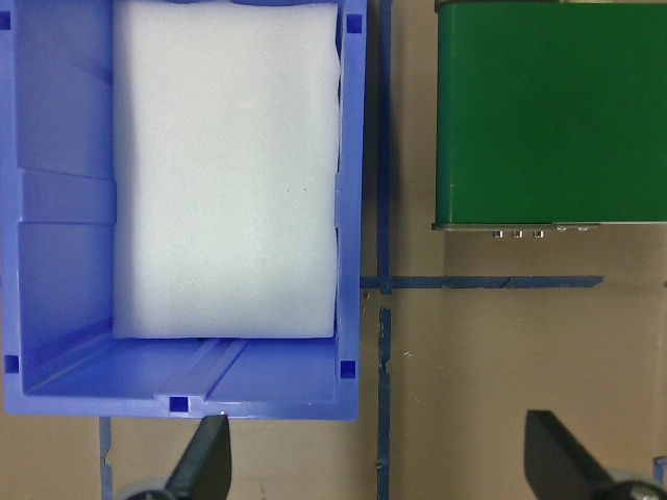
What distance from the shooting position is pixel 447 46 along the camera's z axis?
1.060ft

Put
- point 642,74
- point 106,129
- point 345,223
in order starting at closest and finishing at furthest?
point 345,223
point 642,74
point 106,129

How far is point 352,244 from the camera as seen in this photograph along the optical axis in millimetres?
265

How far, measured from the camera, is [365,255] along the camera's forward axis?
0.40 meters

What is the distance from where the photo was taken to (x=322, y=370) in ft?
1.04

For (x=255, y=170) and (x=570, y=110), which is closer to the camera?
(x=570, y=110)

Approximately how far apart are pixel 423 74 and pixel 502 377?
25.8 cm

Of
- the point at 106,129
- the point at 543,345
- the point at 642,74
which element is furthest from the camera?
the point at 543,345

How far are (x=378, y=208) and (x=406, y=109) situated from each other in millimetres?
83

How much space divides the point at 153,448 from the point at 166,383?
0.16m

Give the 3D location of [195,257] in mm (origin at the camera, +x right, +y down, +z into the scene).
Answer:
(-108, 6, 365)

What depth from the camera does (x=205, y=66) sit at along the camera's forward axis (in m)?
0.36

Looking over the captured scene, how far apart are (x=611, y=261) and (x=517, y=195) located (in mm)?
136

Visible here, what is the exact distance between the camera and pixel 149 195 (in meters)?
0.36

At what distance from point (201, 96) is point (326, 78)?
0.310 feet

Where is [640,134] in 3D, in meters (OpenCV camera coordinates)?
(0.202, -0.077, 0.321)

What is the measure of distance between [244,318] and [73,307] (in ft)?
0.38

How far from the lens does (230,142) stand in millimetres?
362

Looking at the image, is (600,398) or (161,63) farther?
(600,398)

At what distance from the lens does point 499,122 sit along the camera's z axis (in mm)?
322

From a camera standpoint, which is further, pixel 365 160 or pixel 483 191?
pixel 365 160

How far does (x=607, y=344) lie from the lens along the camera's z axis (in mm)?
401

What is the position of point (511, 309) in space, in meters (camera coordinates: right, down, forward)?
(0.144, 0.049, 0.400)
